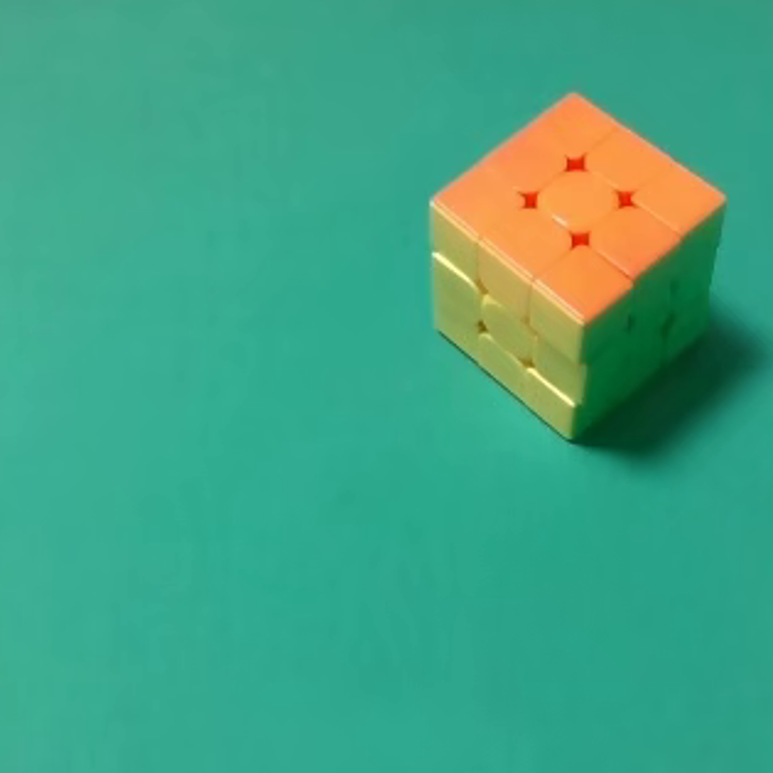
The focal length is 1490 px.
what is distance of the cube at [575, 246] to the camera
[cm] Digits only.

38.4

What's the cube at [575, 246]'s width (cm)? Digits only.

8.1

